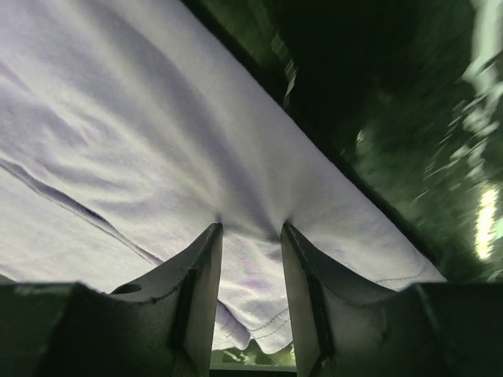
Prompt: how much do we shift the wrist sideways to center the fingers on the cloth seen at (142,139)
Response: left by 1.7 inches

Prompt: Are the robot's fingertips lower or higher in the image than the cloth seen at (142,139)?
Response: lower

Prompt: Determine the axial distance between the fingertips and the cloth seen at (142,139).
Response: 0.7 inches

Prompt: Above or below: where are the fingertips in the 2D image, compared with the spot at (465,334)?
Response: above

